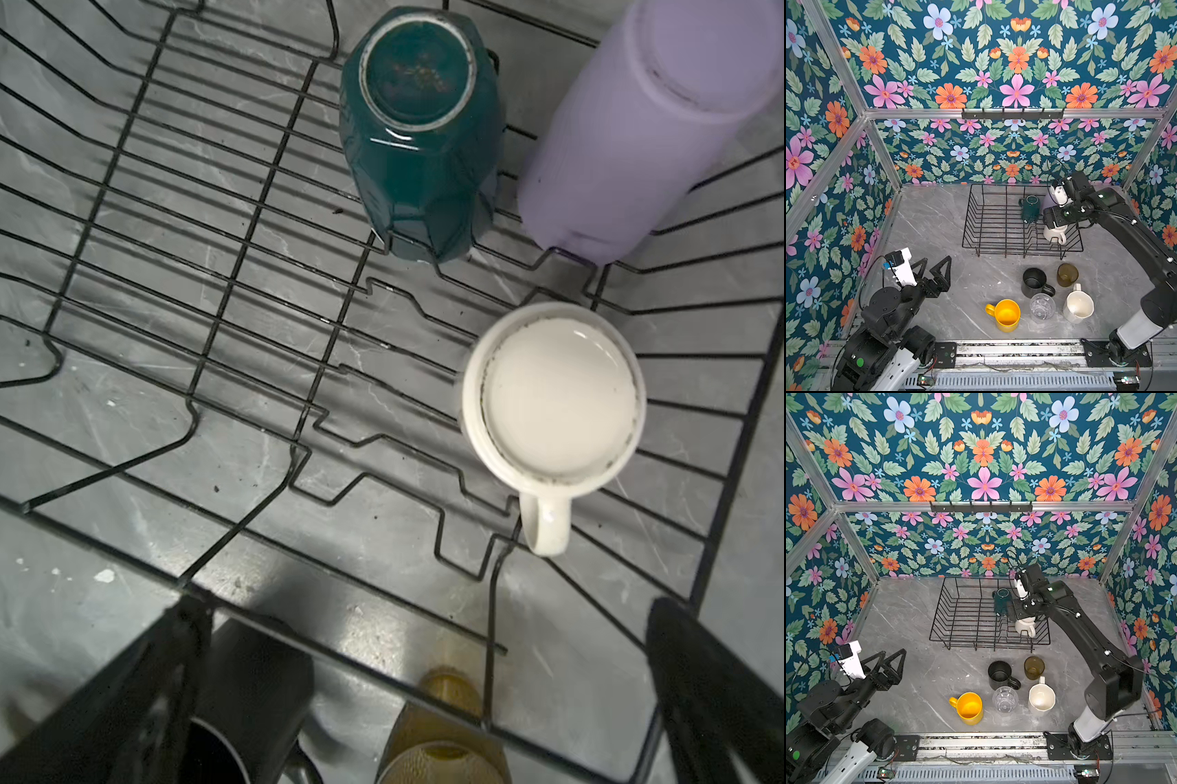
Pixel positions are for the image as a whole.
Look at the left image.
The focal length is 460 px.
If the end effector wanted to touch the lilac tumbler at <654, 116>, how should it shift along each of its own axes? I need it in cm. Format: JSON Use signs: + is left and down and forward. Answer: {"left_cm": -8.6, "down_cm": -8.5, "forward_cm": 12.4}
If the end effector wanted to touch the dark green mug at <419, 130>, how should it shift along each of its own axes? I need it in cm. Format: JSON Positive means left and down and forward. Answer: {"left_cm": -0.1, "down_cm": -8.0, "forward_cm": 13.8}
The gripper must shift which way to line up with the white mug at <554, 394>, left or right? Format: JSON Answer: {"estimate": "right"}
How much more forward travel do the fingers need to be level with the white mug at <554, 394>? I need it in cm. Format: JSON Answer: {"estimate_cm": 11.2}
